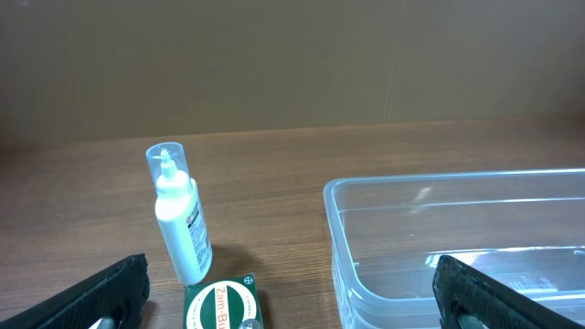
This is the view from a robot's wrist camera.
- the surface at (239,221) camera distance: 374 mm
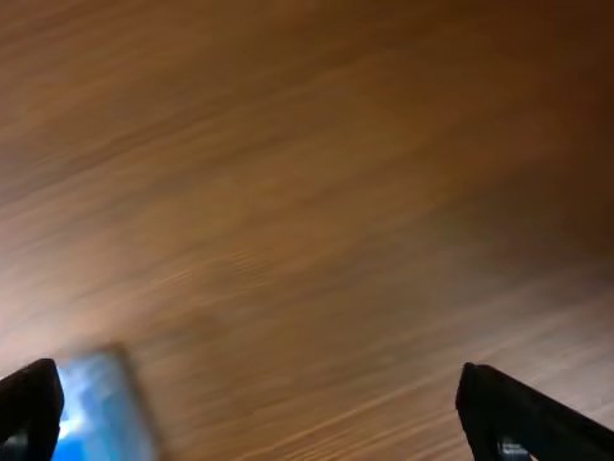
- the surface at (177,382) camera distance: 328 mm
